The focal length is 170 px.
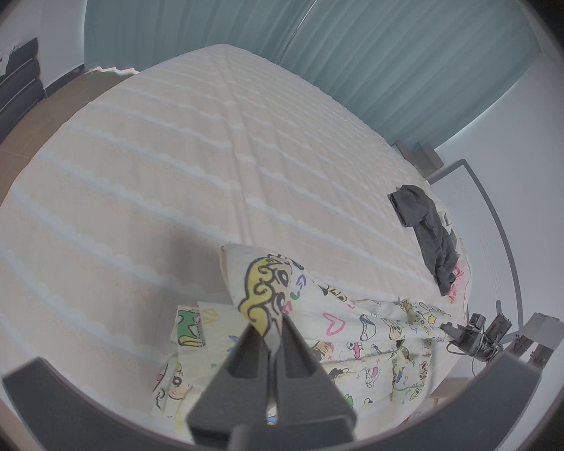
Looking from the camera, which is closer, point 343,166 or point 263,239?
point 263,239

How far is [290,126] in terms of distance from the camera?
0.414 m

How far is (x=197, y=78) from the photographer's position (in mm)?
330

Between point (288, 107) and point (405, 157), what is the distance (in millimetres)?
1440

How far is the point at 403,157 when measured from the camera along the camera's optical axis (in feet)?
4.303

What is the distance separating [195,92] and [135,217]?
0.339 m

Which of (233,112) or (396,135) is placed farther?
(396,135)

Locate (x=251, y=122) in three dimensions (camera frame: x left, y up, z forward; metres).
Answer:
(0.066, 0.233, 0.337)

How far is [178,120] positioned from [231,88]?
0.230m

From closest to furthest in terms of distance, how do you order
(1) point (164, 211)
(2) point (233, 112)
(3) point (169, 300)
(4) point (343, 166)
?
(3) point (169, 300), (1) point (164, 211), (2) point (233, 112), (4) point (343, 166)

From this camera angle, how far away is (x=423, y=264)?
50.3 cm

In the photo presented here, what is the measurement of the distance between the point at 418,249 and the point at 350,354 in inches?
20.73

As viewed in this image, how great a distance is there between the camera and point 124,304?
0.384 ft

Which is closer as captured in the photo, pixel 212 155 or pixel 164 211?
pixel 164 211

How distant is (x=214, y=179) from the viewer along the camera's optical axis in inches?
9.11

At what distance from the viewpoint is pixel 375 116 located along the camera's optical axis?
1158 millimetres

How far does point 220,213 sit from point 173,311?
0.134 m

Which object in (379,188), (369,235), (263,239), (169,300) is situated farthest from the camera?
(379,188)

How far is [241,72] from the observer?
461 mm

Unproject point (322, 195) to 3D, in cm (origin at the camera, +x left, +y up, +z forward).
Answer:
(-8.6, 6.3, 34.4)

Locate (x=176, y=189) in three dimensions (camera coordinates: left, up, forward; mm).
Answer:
(141, 49, 198)

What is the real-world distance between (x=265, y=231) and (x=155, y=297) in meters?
0.162

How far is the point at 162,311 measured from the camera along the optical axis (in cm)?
13.6
